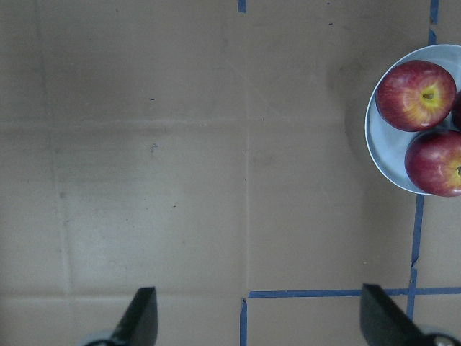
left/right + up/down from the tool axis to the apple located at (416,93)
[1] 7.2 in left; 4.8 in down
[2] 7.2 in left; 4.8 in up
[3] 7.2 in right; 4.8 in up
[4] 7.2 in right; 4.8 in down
[3] 7.2 in right; 4.8 in up
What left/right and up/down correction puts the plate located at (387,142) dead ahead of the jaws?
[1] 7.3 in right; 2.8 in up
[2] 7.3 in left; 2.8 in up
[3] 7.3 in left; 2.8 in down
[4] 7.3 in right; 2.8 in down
[1] 7.3 in right; 2.8 in up
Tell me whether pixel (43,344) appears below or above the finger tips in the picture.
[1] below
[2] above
[1] below
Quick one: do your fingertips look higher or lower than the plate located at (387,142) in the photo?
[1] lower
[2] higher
[1] lower
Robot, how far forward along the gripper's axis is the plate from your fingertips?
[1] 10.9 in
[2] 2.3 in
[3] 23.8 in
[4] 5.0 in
[1] 10.9 in
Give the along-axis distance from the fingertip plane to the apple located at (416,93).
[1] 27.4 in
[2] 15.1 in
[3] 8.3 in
[3] 8.3 in
